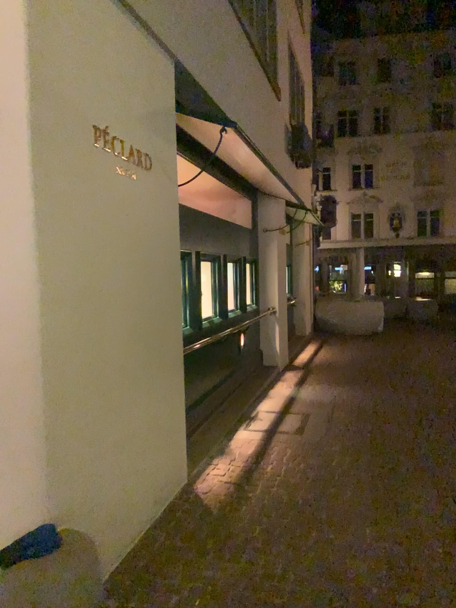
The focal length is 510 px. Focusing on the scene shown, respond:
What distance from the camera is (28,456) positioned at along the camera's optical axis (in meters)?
2.13

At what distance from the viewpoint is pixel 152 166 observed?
10.6 feet

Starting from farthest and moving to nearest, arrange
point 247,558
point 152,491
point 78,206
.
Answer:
point 152,491 → point 247,558 → point 78,206

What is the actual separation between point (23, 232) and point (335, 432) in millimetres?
3580

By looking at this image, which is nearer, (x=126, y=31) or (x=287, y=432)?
(x=126, y=31)

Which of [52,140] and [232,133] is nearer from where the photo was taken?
[52,140]

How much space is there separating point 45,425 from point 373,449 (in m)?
3.16

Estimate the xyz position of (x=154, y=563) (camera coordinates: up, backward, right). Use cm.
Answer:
(-140, -269, -38)

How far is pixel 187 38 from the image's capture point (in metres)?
3.82

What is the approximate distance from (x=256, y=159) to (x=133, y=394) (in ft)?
8.81

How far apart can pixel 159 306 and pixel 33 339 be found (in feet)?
4.23

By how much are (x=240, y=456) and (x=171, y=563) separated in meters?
1.56

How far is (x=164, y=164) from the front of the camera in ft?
11.3

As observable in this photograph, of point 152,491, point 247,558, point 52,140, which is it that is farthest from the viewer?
point 152,491

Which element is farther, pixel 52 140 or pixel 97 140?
pixel 97 140

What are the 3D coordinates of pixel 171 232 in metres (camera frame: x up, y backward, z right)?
(0.45, -3.53, -0.39)

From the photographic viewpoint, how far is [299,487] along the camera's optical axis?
3.68 meters

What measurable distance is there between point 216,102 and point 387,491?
11.1ft

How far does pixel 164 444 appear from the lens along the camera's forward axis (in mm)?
3369

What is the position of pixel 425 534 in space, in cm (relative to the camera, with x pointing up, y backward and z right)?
(-144, -308, 120)

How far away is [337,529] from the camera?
123 inches

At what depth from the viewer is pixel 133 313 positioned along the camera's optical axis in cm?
292

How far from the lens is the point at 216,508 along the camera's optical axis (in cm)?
331
